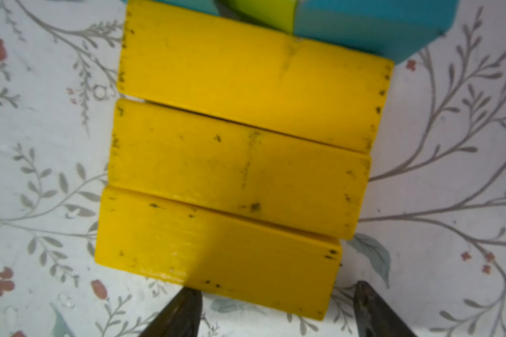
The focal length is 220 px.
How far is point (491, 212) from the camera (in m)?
0.093
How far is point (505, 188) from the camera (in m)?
0.091
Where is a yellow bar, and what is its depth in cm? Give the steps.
Pixel: (201, 63)
Edge pixels: (122, 43), (382, 107)
Apparent span = √((382 - 122)² + (107 - 43)²) = 268 px
Actual span ≈ 8.9 cm
Distance from the camera = focal length × actual span / apparent span = 220 × 8.9 / 268 = 7.3 cm
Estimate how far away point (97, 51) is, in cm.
9.0
